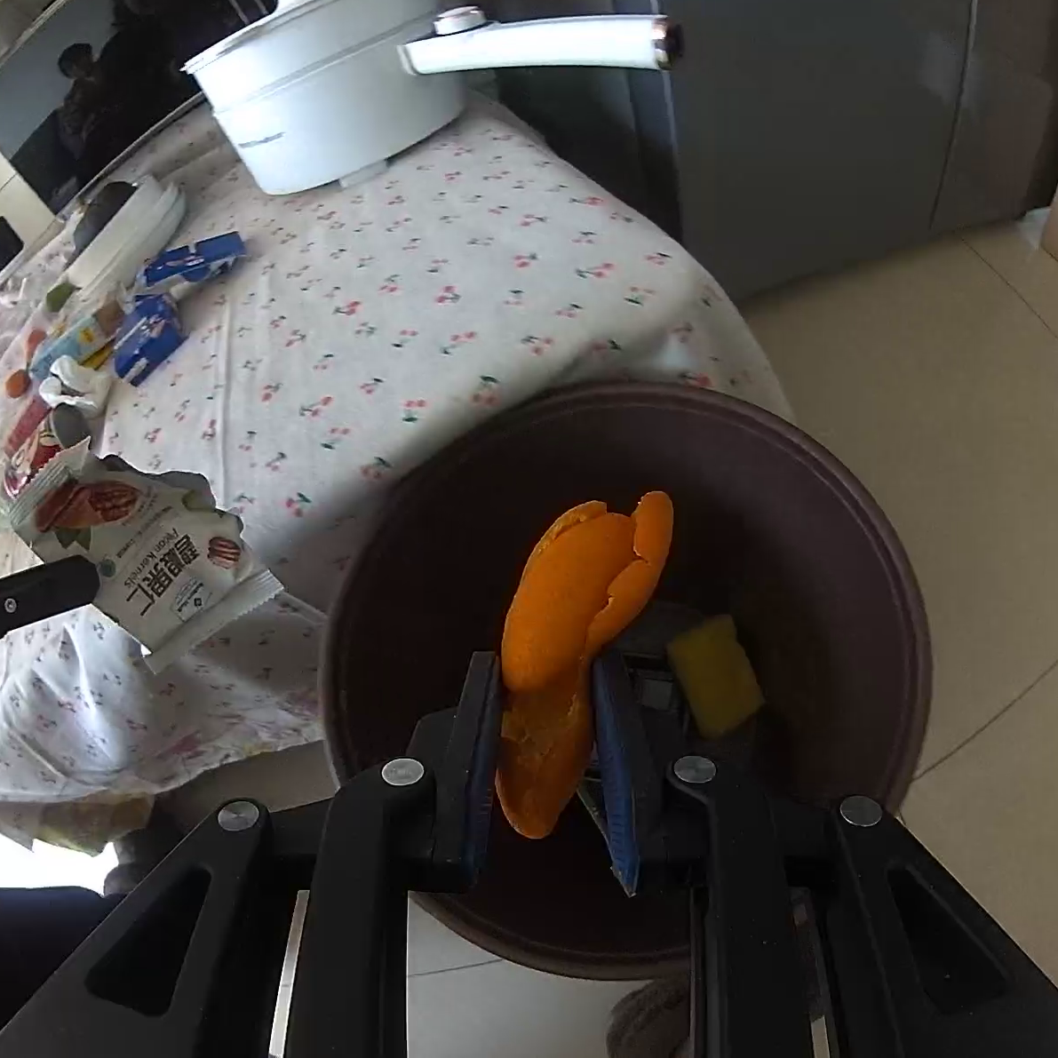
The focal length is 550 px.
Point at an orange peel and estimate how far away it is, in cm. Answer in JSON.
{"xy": [591, 575], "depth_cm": 11.6}
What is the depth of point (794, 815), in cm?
7.0
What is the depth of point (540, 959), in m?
0.158
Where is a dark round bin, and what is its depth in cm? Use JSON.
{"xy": [783, 542], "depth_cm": 26.8}
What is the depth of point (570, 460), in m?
0.276
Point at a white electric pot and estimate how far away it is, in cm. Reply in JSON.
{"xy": [285, 97], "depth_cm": 28.1}
